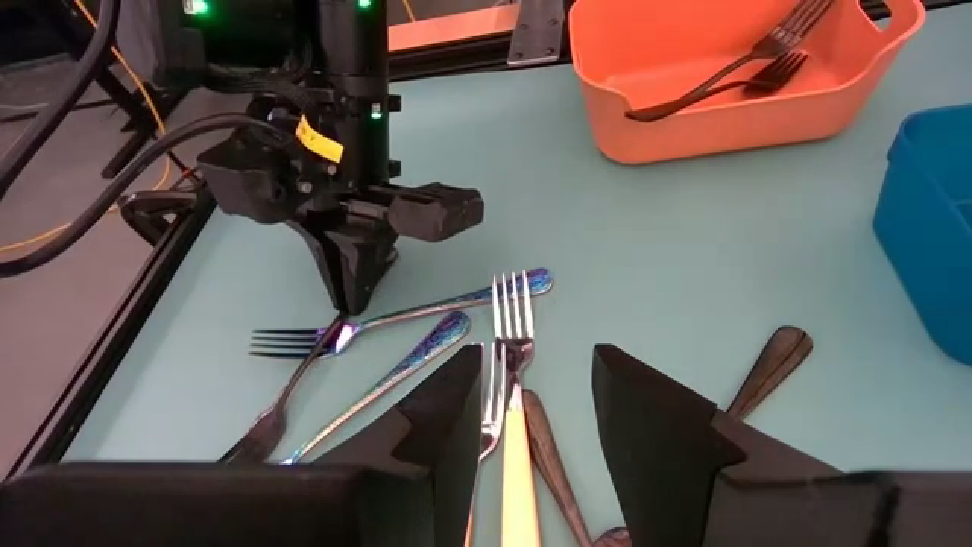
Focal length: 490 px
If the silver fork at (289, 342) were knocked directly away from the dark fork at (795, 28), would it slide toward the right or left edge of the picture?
left
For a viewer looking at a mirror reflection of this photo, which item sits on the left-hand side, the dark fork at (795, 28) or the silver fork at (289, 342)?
the dark fork
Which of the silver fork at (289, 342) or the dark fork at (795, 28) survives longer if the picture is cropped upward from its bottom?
the dark fork
